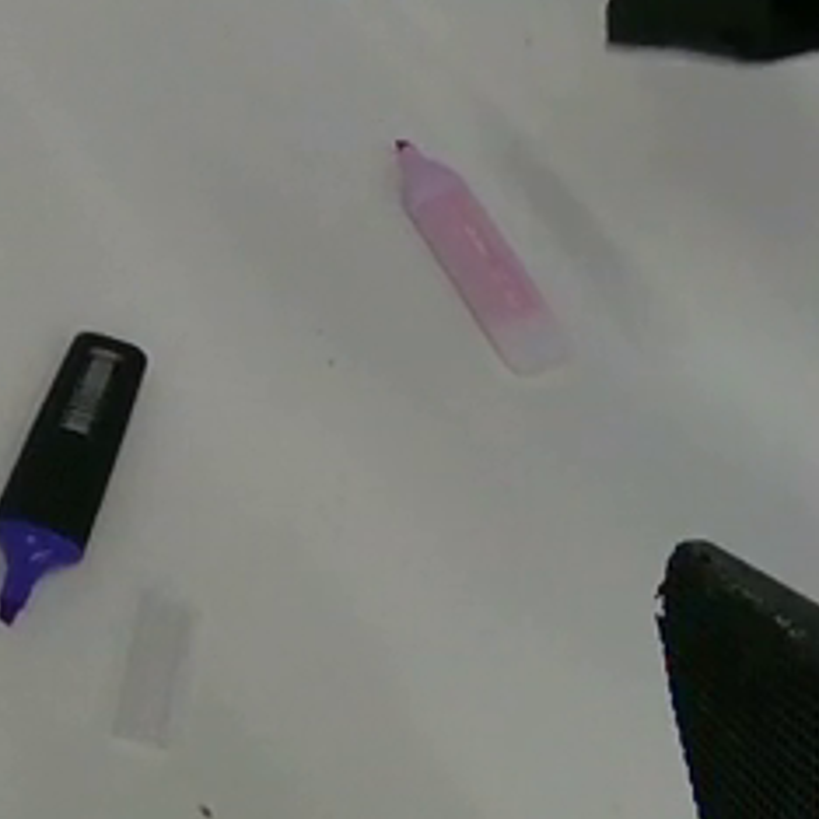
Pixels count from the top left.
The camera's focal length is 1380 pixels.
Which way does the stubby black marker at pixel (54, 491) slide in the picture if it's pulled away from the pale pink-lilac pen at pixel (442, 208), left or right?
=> left
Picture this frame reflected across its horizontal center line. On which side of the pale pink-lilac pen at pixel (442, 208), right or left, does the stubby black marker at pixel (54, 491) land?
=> left
